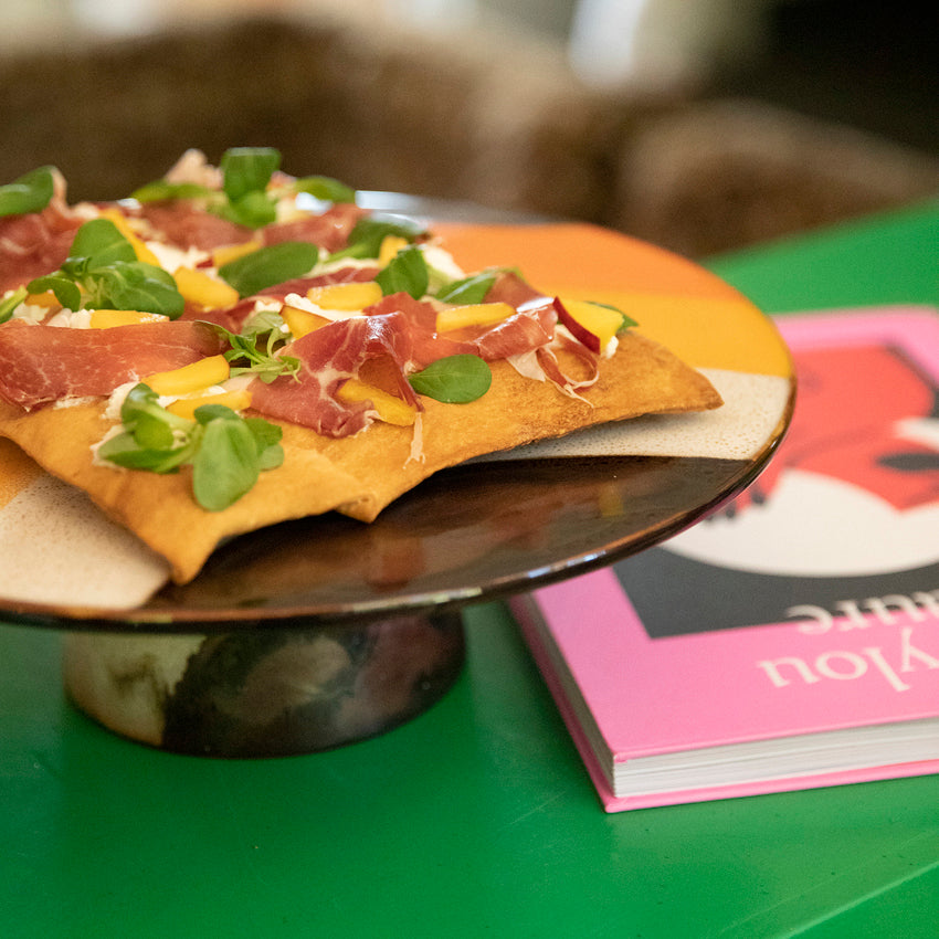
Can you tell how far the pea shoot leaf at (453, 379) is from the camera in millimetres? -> I'd say 471 millimeters.
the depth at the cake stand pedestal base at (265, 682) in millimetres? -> The camera is 517 millimeters from the cake stand pedestal base at (265, 682).
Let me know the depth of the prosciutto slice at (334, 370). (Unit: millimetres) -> 466 millimeters from the camera.
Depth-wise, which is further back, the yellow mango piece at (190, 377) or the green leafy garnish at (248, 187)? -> The green leafy garnish is farther.
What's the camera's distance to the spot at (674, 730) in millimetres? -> I'd estimate 510 millimeters.
